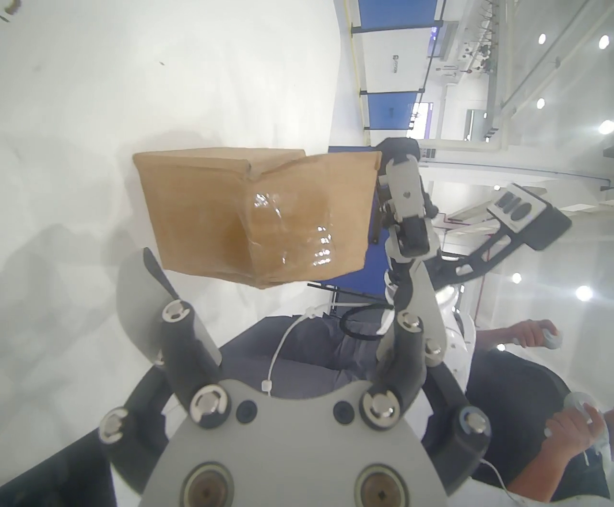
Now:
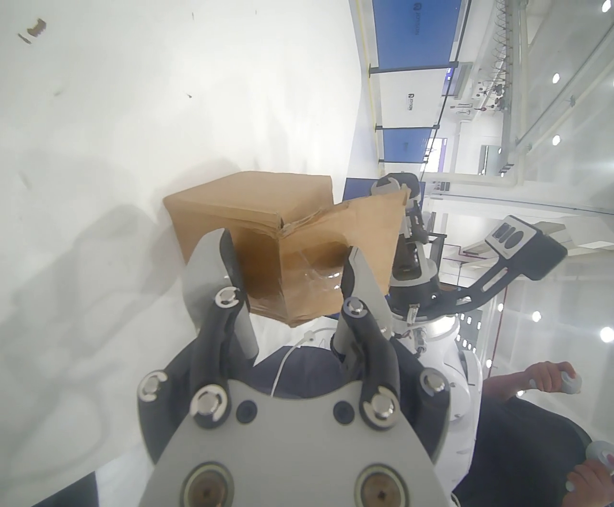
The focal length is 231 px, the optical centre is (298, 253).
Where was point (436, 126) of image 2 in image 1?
[422, 90]
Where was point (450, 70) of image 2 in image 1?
[435, 29]
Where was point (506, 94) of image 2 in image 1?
[492, 55]
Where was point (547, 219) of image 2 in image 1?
[529, 183]
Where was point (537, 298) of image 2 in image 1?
[517, 261]
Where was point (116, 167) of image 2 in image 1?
[93, 137]
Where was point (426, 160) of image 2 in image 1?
[411, 126]
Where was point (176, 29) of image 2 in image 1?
out of view
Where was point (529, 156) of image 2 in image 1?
[514, 120]
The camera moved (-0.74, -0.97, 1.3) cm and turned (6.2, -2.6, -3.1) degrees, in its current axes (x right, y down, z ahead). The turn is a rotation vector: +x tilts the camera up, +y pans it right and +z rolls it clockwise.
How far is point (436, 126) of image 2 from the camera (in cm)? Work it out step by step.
Same point in image 1: (422, 90)
Lens distortion: too large to triangulate
Estimated depth ≈ 400.7 cm
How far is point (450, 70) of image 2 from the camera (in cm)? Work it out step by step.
Same point in image 1: (435, 29)
Lens distortion: too large to triangulate
Estimated depth ≈ 288.2 cm
